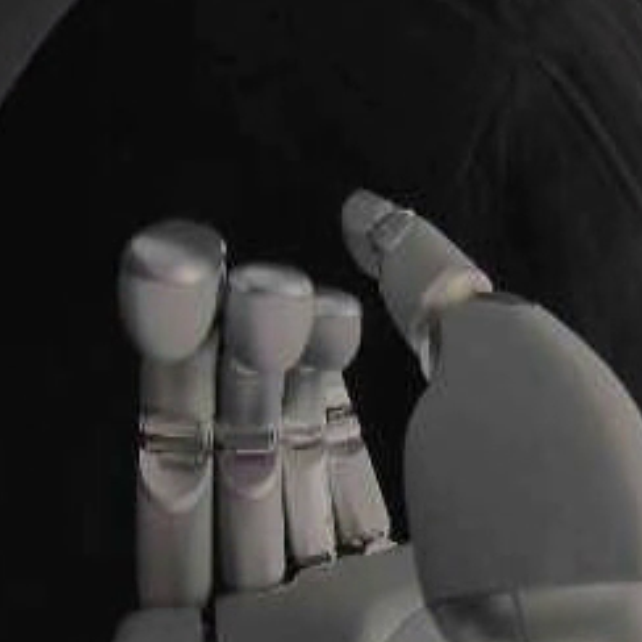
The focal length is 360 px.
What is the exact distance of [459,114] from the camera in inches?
26.95

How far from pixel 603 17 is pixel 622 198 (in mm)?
580

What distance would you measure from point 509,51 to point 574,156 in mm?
307

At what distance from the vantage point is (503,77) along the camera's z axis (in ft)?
2.347

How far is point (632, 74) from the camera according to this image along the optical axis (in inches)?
33.94

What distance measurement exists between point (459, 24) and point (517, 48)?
19.2 centimetres

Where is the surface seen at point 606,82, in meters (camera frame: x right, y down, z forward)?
(0.907, -0.668, 0.822)

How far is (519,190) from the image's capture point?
0.732m

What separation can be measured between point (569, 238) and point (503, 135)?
0.296 meters

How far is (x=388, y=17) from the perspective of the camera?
63.7cm

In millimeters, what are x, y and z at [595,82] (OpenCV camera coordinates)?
(840, -641, 809)

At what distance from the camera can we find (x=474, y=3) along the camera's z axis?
69.2 cm

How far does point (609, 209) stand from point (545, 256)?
13.87 inches

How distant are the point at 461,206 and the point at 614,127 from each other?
2.424 feet

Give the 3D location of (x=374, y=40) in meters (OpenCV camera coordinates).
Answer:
(0.090, -0.454, 0.629)

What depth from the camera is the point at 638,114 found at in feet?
2.839

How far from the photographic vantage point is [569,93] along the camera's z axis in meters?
0.780

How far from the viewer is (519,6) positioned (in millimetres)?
730
